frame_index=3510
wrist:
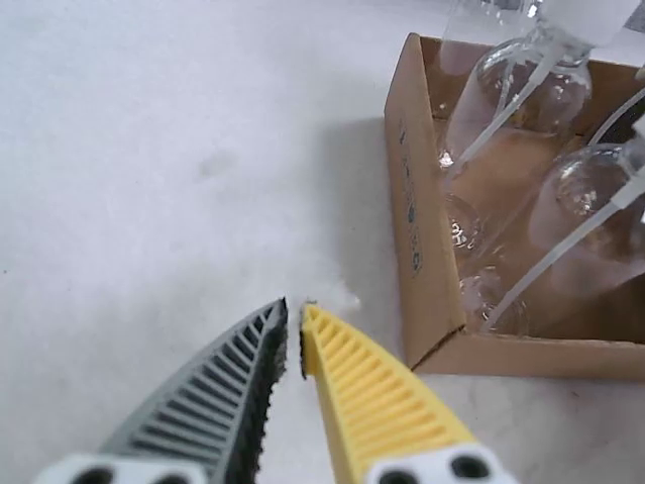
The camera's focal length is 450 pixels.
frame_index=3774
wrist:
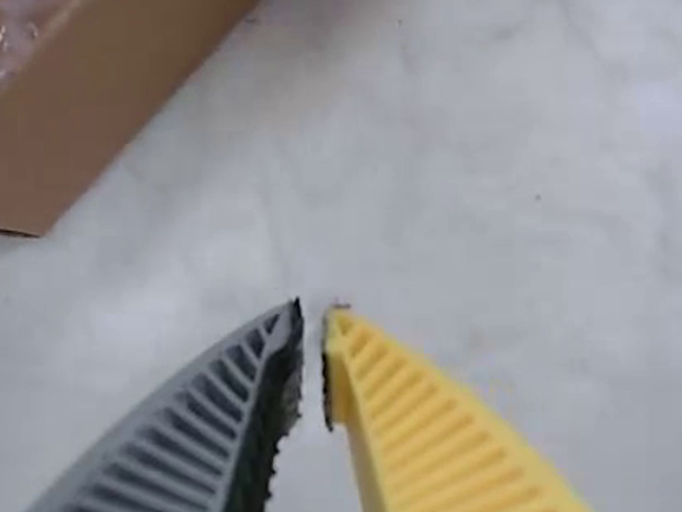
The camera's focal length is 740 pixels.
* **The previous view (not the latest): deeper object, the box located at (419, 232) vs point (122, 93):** point (122, 93)
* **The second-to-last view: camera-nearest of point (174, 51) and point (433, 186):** point (433, 186)
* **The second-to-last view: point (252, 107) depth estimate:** 27.9cm
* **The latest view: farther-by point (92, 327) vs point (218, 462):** 8.6cm
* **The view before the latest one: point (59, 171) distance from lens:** 23.0cm
